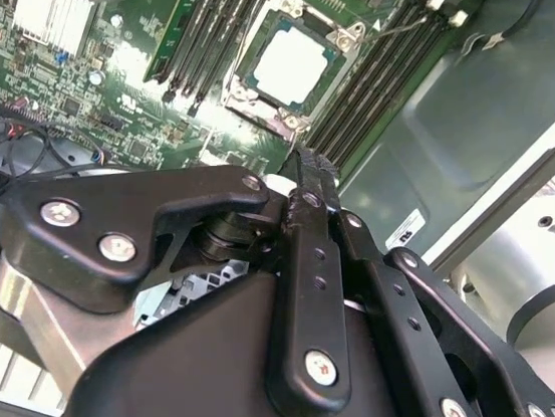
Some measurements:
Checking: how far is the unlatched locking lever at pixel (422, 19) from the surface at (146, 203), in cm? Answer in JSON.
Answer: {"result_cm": 26.0}
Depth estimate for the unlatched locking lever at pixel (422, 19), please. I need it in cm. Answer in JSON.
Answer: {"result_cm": 27.0}
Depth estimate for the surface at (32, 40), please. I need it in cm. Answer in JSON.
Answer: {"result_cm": 28.0}
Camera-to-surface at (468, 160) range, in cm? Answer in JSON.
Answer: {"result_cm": 21.5}
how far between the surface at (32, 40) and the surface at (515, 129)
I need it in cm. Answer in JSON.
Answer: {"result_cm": 31.6}
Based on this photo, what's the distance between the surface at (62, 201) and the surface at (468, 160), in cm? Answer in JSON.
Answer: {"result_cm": 20.4}
